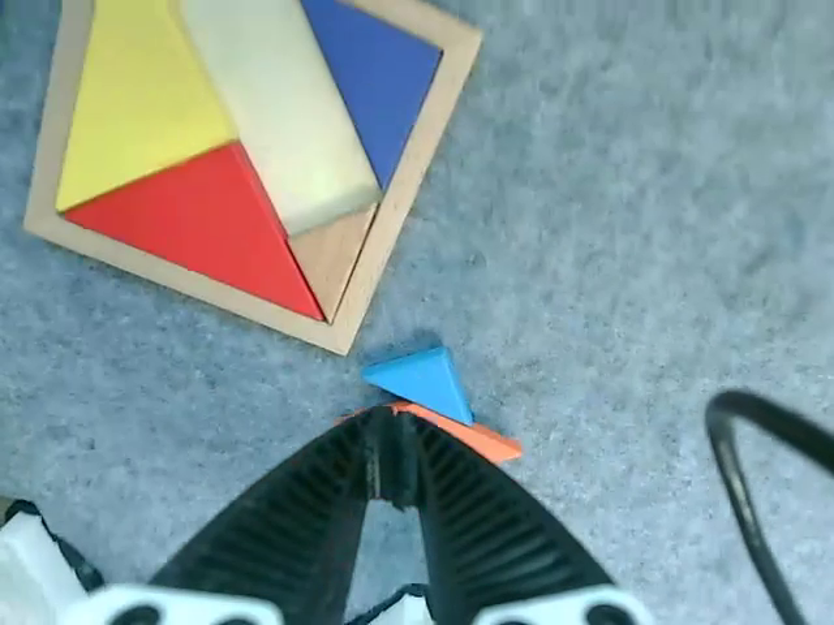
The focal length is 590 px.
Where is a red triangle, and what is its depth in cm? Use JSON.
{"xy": [203, 215], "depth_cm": 20.1}
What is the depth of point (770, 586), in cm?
26.4
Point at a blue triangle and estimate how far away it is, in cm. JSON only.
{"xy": [421, 378], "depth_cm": 22.2}
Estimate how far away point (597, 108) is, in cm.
19.5
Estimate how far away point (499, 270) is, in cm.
21.5
